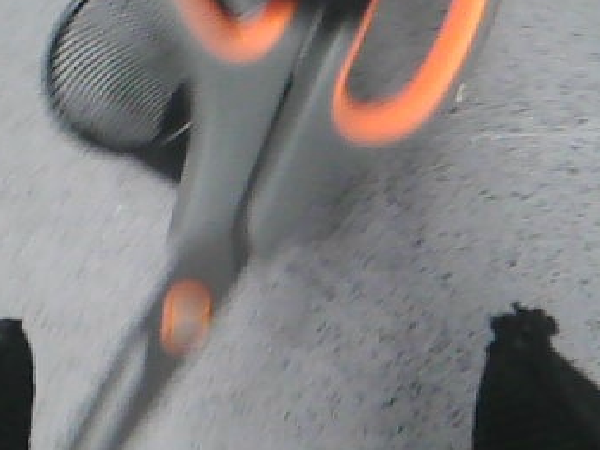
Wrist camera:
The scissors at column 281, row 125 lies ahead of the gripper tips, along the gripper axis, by 0.067 m.
